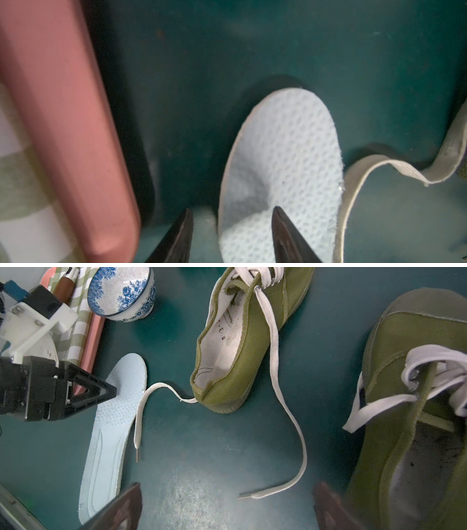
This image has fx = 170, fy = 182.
sideways + vertical offset from gripper axis to the olive shoe near x=248, y=330
Report lengths in meters. No need to be exact. Use a full sentence.
=> Pointing the fingers straight at the olive shoe near x=248, y=330 calls for a shift of 0.03 m right and 0.06 m up.
How far is it, along the gripper's heading, from the fingertips to the olive shoe near x=248, y=330, in meters? No need to be exact. Use a full sentence.
=> Only counting the approach direction, the olive shoe near x=248, y=330 is forward of the fingertip plane by 0.15 m.
